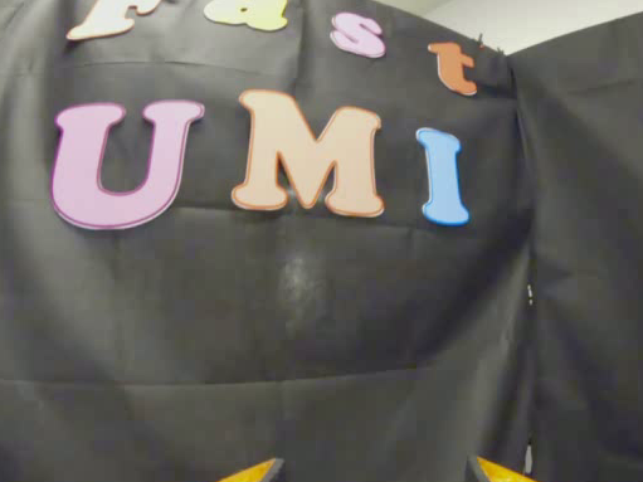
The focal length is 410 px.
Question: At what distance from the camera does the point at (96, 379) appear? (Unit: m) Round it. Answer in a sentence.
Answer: The distance from the camera to the point at (96, 379) is 0.62 meters.

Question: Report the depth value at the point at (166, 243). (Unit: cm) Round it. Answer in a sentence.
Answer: The z-distance from the camera to the point at (166, 243) is 73 centimeters.

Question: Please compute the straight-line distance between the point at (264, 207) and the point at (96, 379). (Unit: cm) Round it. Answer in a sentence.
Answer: The point at (264, 207) and the point at (96, 379) are 49 centimeters apart.

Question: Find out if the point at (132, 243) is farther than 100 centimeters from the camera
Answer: no

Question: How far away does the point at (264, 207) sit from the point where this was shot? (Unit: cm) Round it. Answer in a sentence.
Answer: The z-distance from the camera to the point at (264, 207) is 81 centimeters.

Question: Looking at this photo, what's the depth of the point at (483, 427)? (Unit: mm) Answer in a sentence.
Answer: In camera coordinates, the point at (483, 427) has a depth of 858 millimeters.

